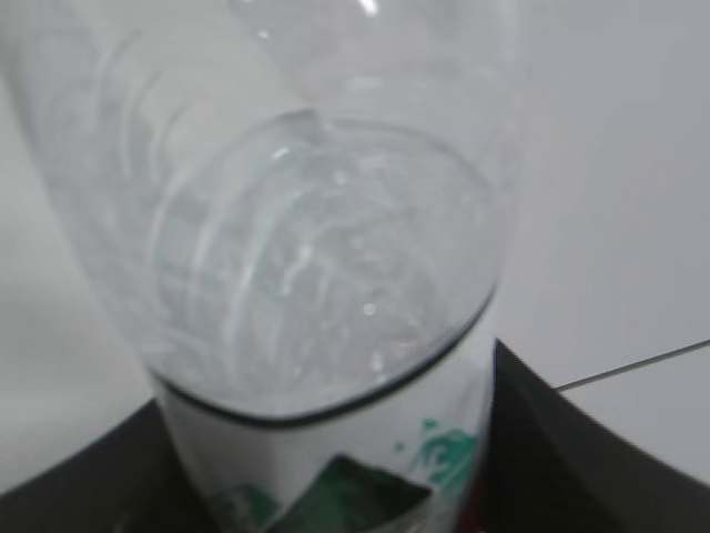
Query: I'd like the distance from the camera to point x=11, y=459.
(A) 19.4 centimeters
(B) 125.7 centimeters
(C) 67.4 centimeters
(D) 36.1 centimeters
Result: (A) 19.4 centimeters
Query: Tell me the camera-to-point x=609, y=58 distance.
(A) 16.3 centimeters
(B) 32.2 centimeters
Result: (B) 32.2 centimeters
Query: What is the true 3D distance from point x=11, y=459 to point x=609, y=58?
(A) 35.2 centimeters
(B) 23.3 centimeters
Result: (A) 35.2 centimeters
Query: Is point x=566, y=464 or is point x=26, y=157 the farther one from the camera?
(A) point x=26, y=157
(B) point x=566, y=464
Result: (A) point x=26, y=157
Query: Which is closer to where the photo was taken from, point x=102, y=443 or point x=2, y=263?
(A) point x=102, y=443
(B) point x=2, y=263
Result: (A) point x=102, y=443
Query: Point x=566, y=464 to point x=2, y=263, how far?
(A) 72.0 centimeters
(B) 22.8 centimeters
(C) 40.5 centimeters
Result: (B) 22.8 centimeters
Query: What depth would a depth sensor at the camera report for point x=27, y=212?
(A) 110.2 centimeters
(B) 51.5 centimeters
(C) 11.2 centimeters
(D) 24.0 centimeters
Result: (D) 24.0 centimeters
